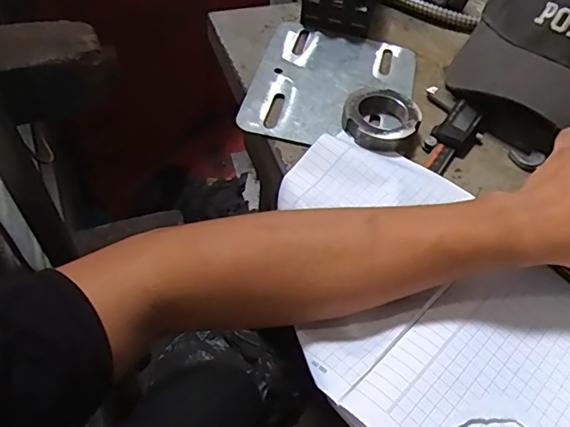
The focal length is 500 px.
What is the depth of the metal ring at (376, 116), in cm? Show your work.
Endpoints: (341, 120), (421, 120)
Physical size ≈ 7.0 cm
Apparent size = 421 − 341 = 80 px
Distance from the camera = focal length × physical size / apparent size = 500 × 7.0 / 80 = 43.8 cm
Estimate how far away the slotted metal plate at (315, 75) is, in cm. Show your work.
Endpoints: (260, 64), (411, 97)
Physical size ≈ 14.8 cm
Apparent size = √((411 − 260)² + (97 − 64)²) = 155 px
Distance from the camera = focal length × physical size / apparent size = 500 × 14.8 / 155 = 47.7 cm
